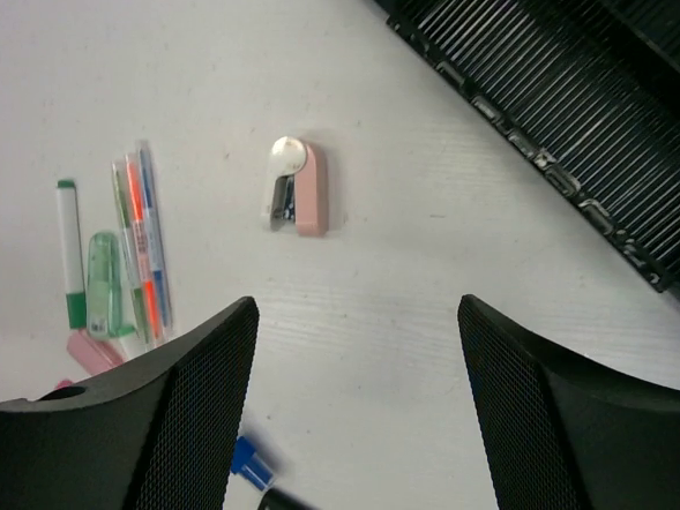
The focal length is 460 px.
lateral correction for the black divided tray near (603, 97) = right
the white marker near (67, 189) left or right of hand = left
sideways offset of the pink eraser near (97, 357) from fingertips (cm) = 21 to the left
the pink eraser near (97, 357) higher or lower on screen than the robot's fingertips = lower
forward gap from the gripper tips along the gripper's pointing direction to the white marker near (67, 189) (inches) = 7
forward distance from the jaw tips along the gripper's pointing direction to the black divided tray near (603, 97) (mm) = 149
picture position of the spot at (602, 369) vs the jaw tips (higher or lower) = lower
